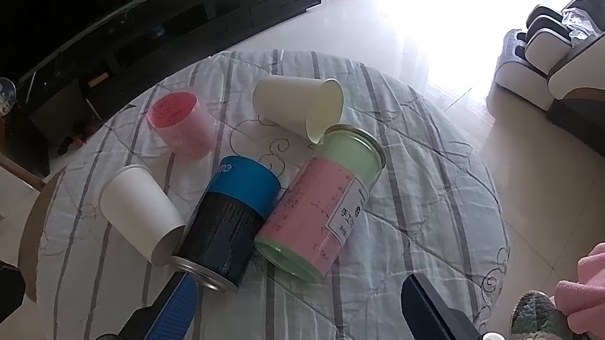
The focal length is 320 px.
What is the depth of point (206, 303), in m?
0.274
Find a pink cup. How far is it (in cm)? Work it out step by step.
Location: (194, 130)
Opposite edges: (165, 142), (204, 106)
Size in pixels = sqrt((204 - 165)^2 + (142 - 106)^2) = 53 px
True size ≈ 5.7 cm
Distance from the camera = focal length * true size / size in pixels = 320 * 5.7 / 53 = 34.4 cm
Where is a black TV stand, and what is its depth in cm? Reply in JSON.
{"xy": [215, 9], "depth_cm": 151.5}
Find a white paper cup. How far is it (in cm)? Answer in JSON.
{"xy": [134, 203], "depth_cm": 27.2}
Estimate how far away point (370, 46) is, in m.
1.604
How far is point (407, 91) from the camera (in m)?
0.394
